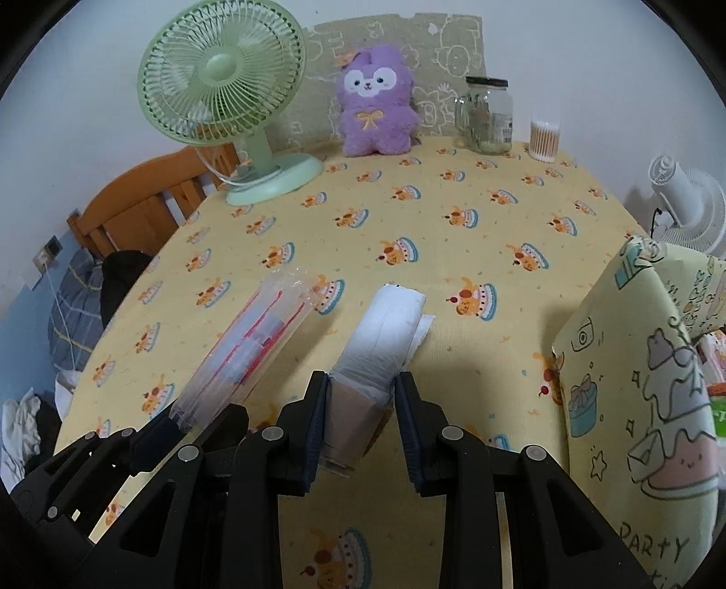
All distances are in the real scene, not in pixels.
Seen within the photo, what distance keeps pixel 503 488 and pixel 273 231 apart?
0.315 m

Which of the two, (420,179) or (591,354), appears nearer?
(591,354)

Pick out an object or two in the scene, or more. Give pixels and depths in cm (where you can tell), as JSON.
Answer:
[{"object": "white folded pack", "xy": [386, 330], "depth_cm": 12.7}, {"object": "yellow cloth bag", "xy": [635, 362]}]

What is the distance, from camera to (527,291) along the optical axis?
188 mm

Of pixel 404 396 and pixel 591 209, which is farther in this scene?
pixel 591 209

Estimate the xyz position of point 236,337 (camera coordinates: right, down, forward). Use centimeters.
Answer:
(-6.1, 1.3, 12.8)

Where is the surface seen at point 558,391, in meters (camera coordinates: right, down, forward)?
(0.120, 0.049, 0.134)

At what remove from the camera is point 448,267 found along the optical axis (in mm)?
217

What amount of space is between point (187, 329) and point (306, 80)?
0.510m

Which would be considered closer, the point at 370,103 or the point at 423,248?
the point at 423,248

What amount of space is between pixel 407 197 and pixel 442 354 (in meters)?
0.209

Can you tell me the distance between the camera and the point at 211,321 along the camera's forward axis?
22.2 centimetres

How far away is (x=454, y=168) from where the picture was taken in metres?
0.349

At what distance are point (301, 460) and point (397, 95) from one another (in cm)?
49.0

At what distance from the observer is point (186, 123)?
0.231 metres

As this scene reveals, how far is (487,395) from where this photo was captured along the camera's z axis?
144mm

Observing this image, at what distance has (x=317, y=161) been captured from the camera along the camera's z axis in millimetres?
418

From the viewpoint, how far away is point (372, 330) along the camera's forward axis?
127 millimetres
